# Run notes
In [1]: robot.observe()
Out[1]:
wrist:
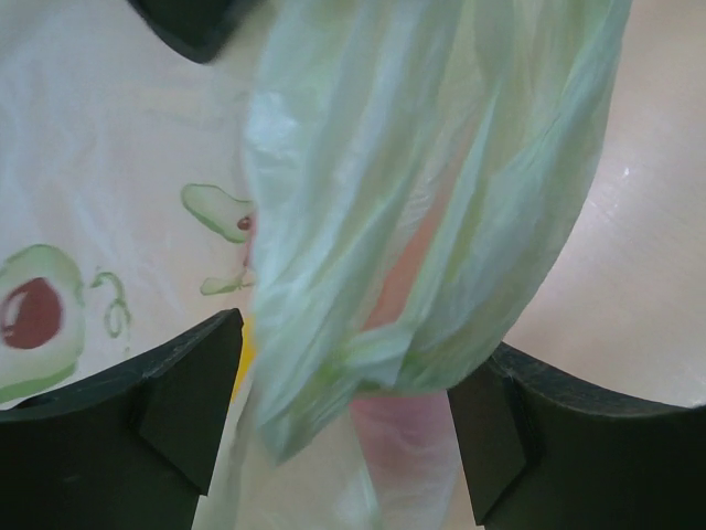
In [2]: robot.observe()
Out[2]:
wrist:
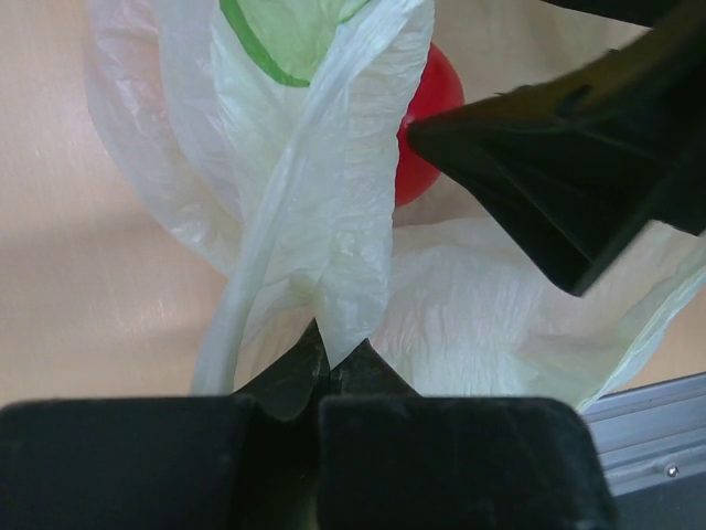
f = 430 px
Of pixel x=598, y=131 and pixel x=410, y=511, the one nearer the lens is pixel x=410, y=511.
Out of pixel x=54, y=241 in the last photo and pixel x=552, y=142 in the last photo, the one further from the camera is pixel x=54, y=241 in the last photo.
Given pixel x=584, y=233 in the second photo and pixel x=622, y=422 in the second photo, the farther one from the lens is pixel x=622, y=422 in the second photo.
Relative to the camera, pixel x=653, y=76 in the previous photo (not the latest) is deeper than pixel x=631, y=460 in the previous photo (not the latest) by 218 mm.
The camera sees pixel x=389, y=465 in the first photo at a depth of 276 mm.
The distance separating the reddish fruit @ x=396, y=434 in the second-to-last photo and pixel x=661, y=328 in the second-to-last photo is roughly 168 mm.
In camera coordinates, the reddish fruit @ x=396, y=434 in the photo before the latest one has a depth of 279 mm.
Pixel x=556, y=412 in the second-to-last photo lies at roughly 66 mm from the camera.
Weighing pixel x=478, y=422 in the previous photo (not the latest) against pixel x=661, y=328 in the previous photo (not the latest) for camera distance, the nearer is pixel x=478, y=422 in the previous photo (not the latest).
